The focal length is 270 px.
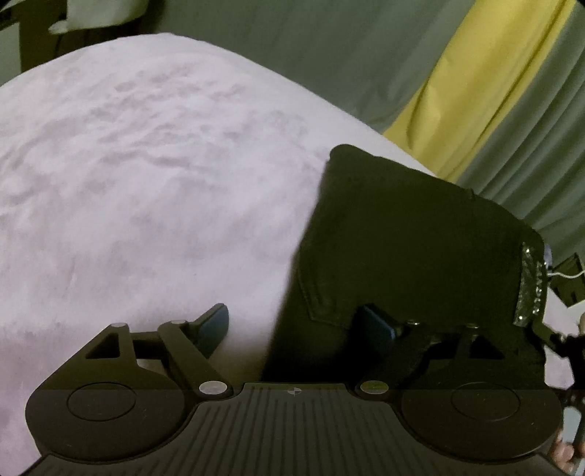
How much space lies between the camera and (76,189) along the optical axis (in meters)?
0.168

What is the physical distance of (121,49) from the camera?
29.1cm

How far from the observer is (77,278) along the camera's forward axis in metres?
0.138

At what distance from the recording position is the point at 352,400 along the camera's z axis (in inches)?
2.23

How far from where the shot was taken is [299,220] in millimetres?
237

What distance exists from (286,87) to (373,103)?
581 millimetres

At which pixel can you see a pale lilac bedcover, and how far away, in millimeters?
(146, 183), 200 millimeters

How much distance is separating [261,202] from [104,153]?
16.1 cm

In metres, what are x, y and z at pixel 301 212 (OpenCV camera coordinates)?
(0.005, -0.026, 0.243)

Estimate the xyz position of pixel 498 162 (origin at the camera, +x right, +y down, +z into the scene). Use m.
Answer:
(0.810, -0.320, 0.826)

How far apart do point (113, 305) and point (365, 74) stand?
3.211 ft

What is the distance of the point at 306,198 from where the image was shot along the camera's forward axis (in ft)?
0.835

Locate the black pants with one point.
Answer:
(410,234)

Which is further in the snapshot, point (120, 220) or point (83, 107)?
point (83, 107)

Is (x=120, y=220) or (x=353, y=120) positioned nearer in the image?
(x=120, y=220)

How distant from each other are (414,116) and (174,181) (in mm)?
861

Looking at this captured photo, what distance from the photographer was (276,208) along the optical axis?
23.5cm

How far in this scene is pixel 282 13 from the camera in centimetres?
75.5

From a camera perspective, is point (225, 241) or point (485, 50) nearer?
point (225, 241)
